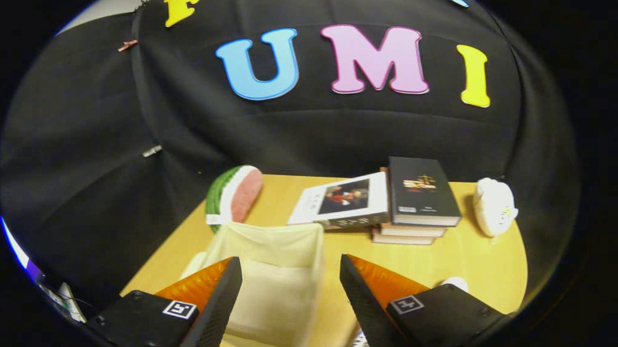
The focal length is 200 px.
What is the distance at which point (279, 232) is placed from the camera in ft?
1.13

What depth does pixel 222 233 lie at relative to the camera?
13.50 inches

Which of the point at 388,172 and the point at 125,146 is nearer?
the point at 388,172

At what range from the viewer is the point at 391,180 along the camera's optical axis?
19.72 inches

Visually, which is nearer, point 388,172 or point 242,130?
point 388,172

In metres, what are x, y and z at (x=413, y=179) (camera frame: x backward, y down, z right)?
(-0.486, 0.017, 0.281)

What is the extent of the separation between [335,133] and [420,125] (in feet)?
1.13

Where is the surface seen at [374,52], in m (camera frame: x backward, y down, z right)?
(-0.553, -0.488, 0.242)

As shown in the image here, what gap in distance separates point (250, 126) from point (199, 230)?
1.692 ft

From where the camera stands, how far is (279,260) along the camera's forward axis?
0.41 metres

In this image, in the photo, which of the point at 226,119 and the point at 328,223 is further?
the point at 226,119

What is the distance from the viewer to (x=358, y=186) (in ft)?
1.76

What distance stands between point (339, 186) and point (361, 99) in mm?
380

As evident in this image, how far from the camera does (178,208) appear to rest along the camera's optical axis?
0.97 meters

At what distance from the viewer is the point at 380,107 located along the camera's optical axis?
0.67m

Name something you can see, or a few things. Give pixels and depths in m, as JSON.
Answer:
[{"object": "fabric storage box", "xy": [273, 285], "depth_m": 0.387}]

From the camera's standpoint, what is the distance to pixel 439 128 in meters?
0.66

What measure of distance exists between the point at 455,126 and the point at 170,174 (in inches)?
56.11
